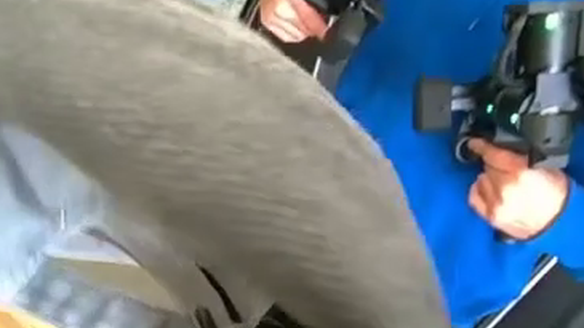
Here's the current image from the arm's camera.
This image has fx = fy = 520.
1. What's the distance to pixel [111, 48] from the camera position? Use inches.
Approx. 3.0 in
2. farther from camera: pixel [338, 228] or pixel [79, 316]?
Pixel [79, 316]
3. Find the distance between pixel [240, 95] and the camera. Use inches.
Approx. 3.0 in
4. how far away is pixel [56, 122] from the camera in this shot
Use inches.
Approx. 3.0 in
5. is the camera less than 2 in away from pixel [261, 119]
No
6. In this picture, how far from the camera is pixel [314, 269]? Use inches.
Approx. 2.9 in
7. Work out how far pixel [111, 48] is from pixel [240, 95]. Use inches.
Approx. 0.8 in
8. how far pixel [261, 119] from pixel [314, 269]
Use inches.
Approx. 0.9 in
